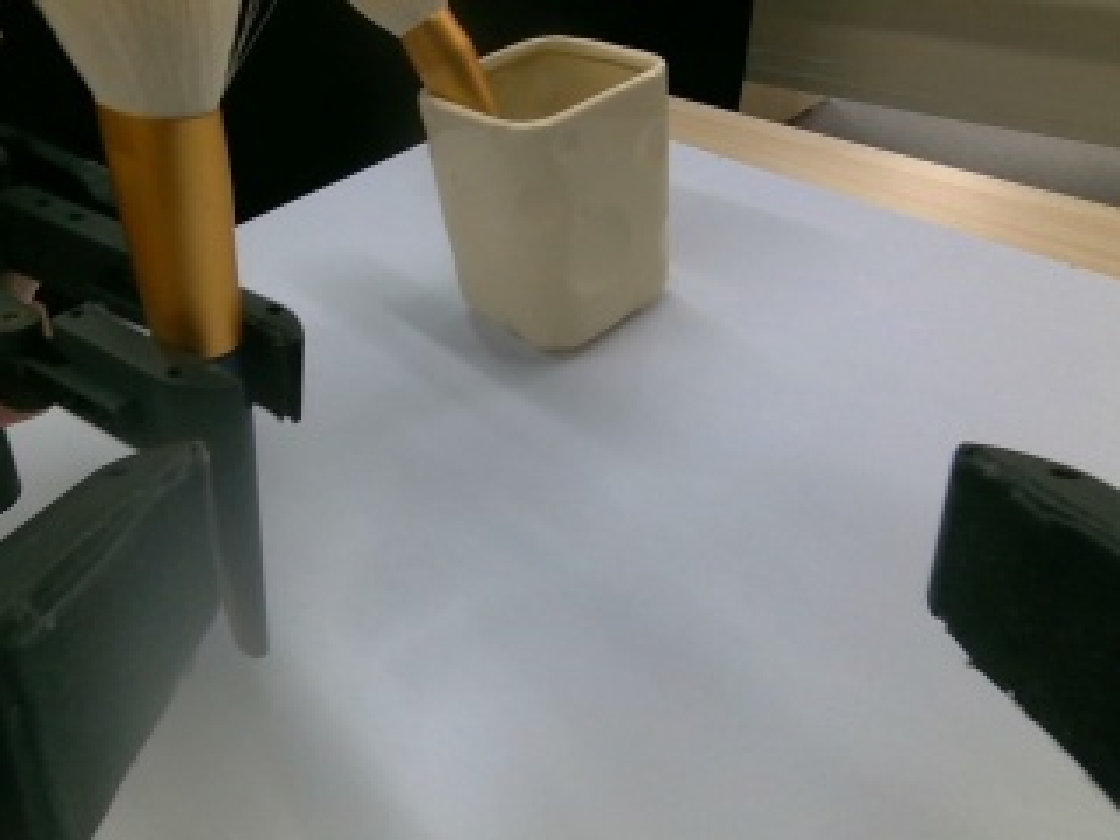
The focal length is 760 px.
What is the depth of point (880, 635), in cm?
22.1
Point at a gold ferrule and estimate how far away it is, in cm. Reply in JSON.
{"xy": [166, 148], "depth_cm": 11.9}
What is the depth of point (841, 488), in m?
0.263
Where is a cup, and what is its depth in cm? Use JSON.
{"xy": [547, 169], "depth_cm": 27.9}
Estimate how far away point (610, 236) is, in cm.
31.0
